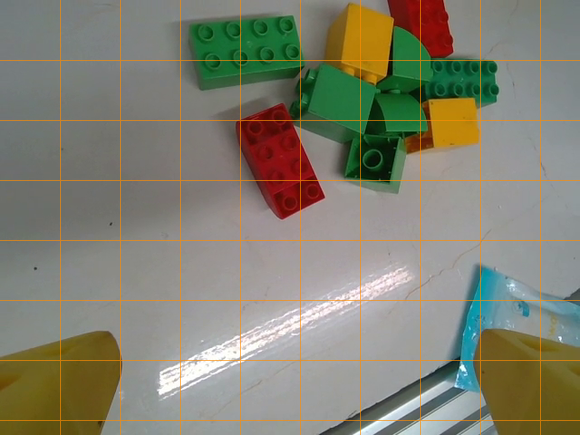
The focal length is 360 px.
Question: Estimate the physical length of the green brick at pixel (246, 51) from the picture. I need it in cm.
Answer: 6.4 centimeters

